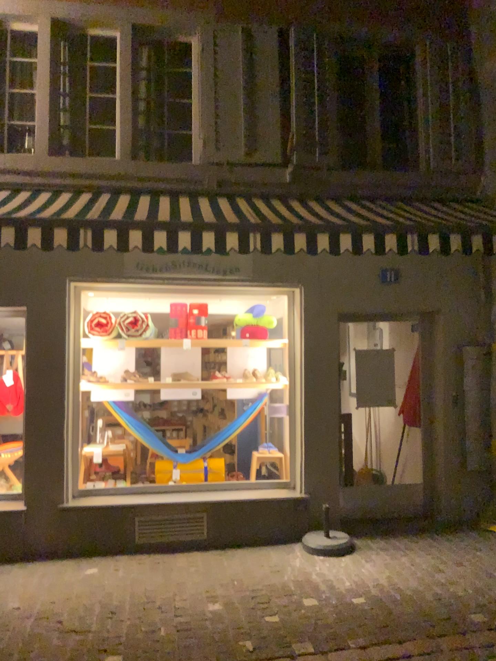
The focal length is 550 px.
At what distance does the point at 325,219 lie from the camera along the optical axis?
438cm

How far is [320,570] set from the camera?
14.4 feet

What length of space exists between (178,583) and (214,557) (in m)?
0.60

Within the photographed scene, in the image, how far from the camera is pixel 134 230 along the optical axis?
3.87 meters

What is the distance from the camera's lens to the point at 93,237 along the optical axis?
12.4 feet

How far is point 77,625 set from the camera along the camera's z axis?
11.9 ft

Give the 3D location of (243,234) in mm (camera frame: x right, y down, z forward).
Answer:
(-30, -637, 3994)

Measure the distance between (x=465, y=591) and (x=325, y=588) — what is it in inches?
39.2

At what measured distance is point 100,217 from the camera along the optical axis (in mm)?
4098

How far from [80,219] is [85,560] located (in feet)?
9.63

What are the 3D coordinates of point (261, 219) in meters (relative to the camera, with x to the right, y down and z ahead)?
(0.11, -0.81, 4.33)

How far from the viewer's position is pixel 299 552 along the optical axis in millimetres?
4785

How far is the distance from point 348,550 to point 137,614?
1.89m

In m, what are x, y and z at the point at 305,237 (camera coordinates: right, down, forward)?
(0.42, -0.62, 4.02)

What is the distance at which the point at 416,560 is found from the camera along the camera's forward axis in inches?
179

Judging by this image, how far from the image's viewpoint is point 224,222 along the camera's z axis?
418 cm
